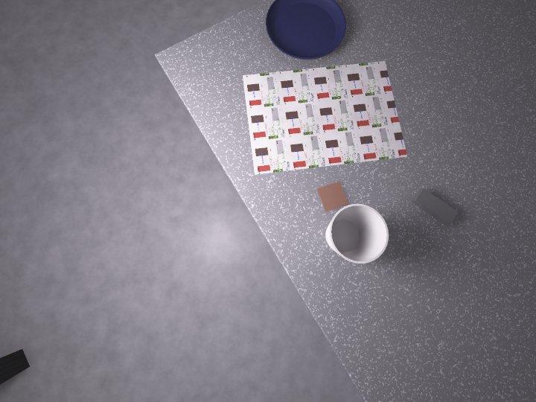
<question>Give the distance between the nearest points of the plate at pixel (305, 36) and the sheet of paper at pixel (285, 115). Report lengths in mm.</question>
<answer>17</answer>
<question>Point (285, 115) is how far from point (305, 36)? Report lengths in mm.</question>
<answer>183</answer>
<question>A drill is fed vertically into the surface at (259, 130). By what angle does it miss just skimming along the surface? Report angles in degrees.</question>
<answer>90</answer>
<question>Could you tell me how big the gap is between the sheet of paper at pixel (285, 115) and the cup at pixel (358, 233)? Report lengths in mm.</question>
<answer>101</answer>
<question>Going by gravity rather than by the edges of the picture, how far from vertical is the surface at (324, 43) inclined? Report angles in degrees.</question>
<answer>90</answer>
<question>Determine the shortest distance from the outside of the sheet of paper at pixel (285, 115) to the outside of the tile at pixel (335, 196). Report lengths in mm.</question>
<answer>32</answer>
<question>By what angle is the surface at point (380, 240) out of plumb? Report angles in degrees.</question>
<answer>10</answer>
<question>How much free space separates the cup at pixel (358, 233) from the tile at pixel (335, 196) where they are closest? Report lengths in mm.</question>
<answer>19</answer>
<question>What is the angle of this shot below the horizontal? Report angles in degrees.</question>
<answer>79</answer>
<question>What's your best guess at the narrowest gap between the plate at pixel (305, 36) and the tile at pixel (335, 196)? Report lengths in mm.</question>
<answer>252</answer>
